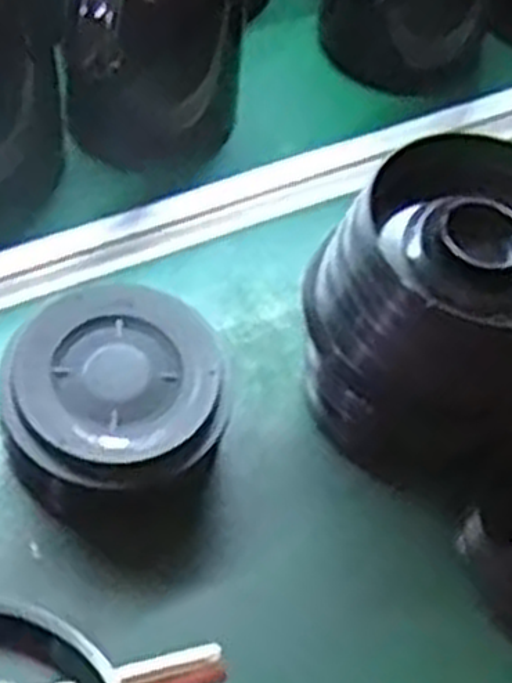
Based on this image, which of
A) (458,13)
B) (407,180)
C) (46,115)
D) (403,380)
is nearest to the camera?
(407,180)

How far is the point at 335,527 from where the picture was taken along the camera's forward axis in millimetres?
637

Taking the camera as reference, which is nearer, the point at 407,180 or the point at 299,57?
the point at 407,180

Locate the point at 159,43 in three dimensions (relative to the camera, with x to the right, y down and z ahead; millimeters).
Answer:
(-65, -202, 727)

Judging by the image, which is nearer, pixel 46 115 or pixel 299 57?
pixel 46 115

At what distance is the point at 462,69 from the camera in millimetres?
842

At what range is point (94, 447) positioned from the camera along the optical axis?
561mm

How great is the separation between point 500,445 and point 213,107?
306mm

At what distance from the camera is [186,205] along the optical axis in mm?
733

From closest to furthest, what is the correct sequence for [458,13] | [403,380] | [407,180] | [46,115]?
[407,180]
[403,380]
[46,115]
[458,13]

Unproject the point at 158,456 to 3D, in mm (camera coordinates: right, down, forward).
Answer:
(-50, 58, 567)

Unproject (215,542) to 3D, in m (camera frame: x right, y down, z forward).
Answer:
(-0.023, 0.109, 0.615)

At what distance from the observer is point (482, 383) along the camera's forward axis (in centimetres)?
63.6

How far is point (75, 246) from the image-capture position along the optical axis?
706 millimetres

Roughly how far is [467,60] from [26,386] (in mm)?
454

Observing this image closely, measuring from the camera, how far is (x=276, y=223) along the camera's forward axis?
2.445 ft

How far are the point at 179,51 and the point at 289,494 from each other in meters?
0.308

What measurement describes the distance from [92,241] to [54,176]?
0.066 metres

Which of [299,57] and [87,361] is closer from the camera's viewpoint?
[87,361]

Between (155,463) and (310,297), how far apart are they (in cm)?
12.5

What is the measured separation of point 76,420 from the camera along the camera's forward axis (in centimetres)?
57.1

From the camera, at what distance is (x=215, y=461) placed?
63.6 centimetres

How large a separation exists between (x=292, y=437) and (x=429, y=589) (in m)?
0.111
